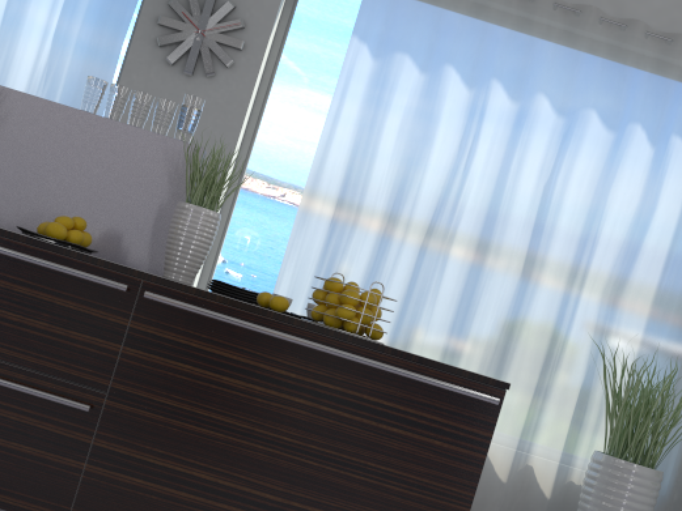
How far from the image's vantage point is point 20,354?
3268mm

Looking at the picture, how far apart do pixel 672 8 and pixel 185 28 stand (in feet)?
9.45

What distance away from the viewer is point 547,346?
6737 millimetres

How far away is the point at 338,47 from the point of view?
703 centimetres

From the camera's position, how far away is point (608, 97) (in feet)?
22.5

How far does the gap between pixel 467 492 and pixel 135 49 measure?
4167 millimetres

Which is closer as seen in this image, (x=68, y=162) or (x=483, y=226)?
(x=68, y=162)

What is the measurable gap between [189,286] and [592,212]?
4.01 metres

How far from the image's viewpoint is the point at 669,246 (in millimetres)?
6806

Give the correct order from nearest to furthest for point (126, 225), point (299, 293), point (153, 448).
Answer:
1. point (153, 448)
2. point (126, 225)
3. point (299, 293)

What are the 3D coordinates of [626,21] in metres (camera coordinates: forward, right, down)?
(6.90, 1.67, -1.37)

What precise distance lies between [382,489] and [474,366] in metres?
3.51

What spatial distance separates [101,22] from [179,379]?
3962 mm

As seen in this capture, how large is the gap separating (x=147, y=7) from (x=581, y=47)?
2529 mm

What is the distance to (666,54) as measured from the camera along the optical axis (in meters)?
6.89

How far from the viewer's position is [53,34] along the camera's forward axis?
265 inches

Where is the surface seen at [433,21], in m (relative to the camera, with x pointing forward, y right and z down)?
(6.82, 0.54, -1.36)

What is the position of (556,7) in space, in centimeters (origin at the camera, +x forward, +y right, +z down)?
(690, 127, -146)

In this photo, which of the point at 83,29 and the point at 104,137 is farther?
the point at 83,29

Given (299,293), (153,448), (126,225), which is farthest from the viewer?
(299,293)

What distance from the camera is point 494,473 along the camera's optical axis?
22.0ft

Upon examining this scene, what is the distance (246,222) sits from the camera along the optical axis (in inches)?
273

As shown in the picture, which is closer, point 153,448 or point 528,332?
point 153,448
